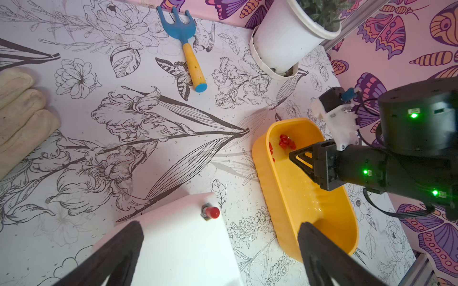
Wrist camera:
Relative to where the gripper currently aims, the white box near (173, 254) lies 4.1 cm left and 5.6 cm down.
Along the gripper's pointing direction, the protruding screws near (205, 212) lies ahead of the fingertips by 4.9 cm.
Seen from the wrist camera, the protruding screws near (205, 212) is offset from the fingertips by 1.6 cm left.
The estimated depth of the white box near (173, 254) from the camera is 13.8 cm.
